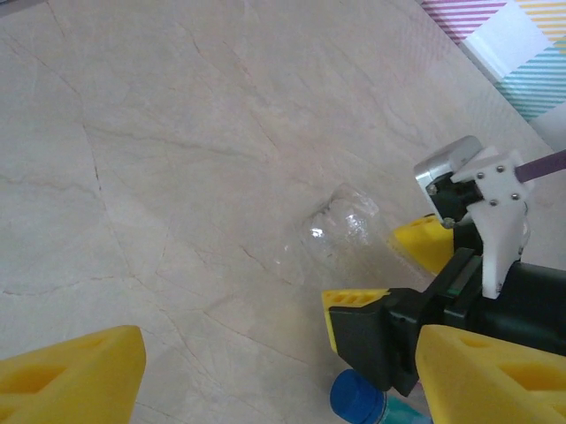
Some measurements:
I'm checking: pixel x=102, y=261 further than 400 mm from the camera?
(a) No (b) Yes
(a)
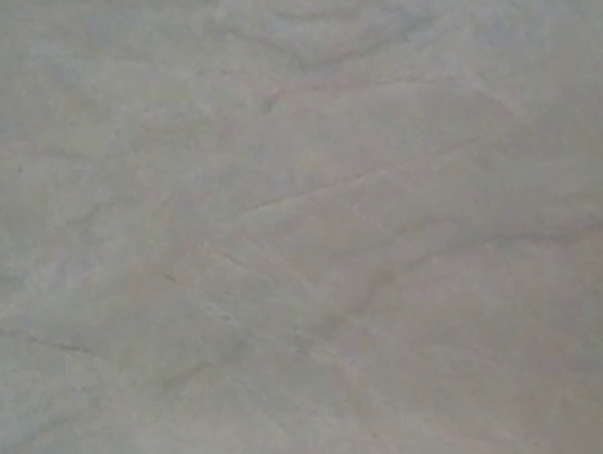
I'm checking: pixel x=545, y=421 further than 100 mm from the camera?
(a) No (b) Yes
(b)
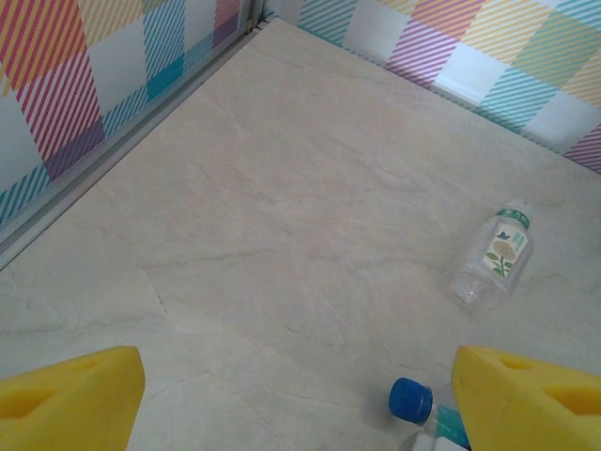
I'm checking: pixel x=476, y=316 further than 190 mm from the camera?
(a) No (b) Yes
(b)
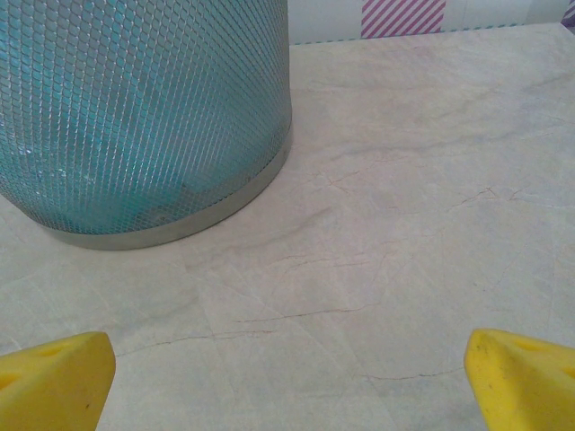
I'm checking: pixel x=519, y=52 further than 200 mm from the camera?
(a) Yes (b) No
(a)
